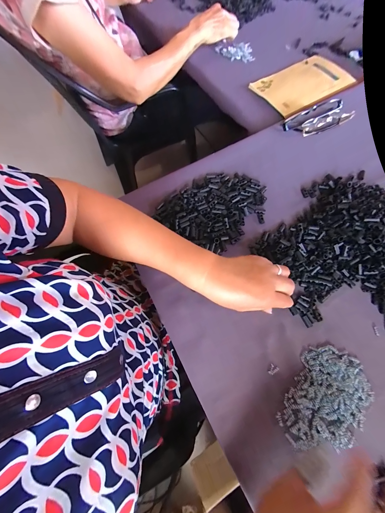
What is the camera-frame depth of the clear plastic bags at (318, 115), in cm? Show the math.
Opposite edges: (283, 131), (343, 106)
True span across the line of sight ≈ 13.7 cm
Span in the image = √((343 - 283)² + (131 - 106)²) = 65 px
Focal length ≈ 210 px
Depth = focal length × true span / span in the image = 210 × 13.7 / 65 = 44.3 cm
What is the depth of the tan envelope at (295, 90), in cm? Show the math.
Opposite edges: (248, 87), (356, 80)
True span across the line of sight ≈ 26.3 cm
Span in the image = √((356 - 248)² + (87 - 80)²) = 108 px
Depth = focal length × true span / span in the image = 210 × 26.3 / 108 = 51.1 cm
